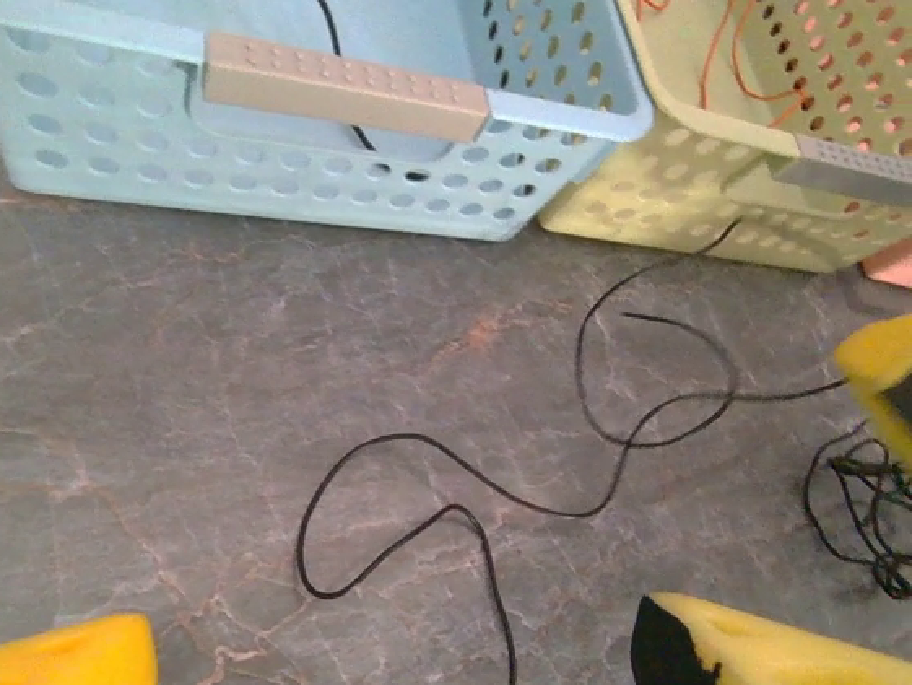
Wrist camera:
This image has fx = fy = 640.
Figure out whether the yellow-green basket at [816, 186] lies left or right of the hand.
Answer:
Right
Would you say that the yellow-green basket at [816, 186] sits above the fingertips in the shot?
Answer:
Yes
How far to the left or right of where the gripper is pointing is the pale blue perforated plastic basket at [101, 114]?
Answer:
Left by 83 millimeters
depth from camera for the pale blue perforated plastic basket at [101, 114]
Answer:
Roughly 179 millimeters
